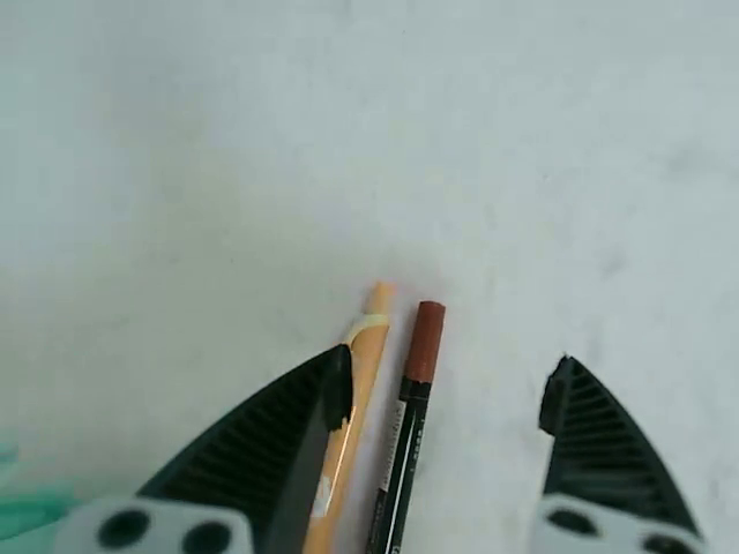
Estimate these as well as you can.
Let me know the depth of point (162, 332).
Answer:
Roughly 19.9 centimetres.
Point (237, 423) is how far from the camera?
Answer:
Roughly 10.0 centimetres.
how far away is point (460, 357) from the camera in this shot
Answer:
Roughly 18.9 centimetres.
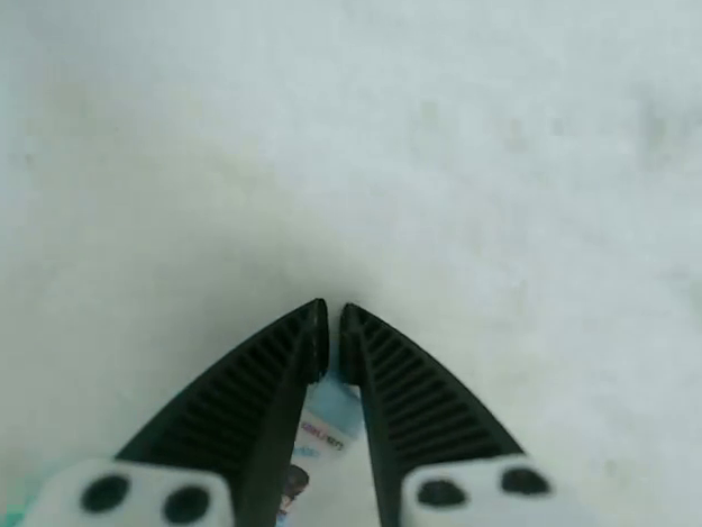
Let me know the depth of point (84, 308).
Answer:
Roughly 14.9 centimetres.
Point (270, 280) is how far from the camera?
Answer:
Roughly 13.8 centimetres.
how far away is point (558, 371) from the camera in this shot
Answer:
Roughly 13.3 centimetres.
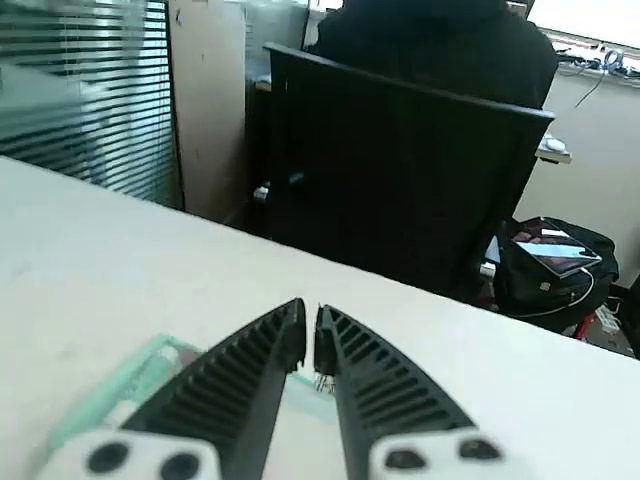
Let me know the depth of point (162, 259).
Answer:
Roughly 50.8 centimetres.
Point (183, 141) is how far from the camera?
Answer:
Roughly 118.4 centimetres.
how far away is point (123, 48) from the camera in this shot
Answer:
Roughly 100.2 centimetres.
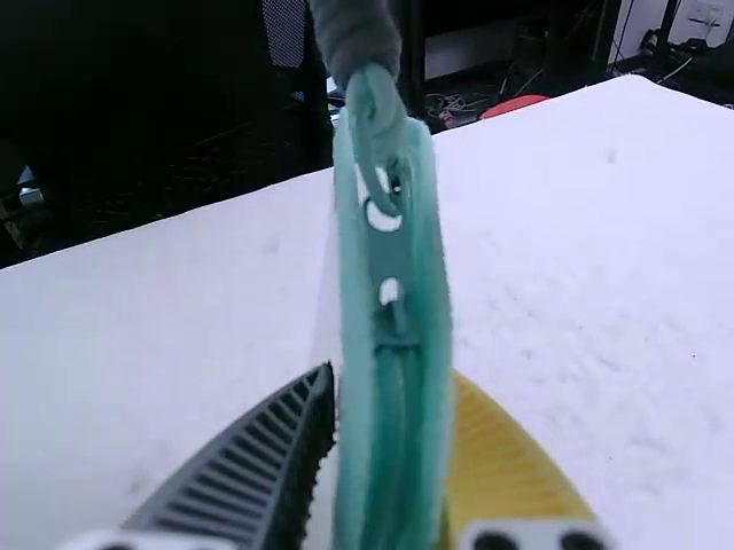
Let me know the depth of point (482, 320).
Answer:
Roughly 38.2 centimetres.
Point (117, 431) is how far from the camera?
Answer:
Roughly 32.4 centimetres.
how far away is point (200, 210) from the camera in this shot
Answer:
Roughly 51.2 centimetres.
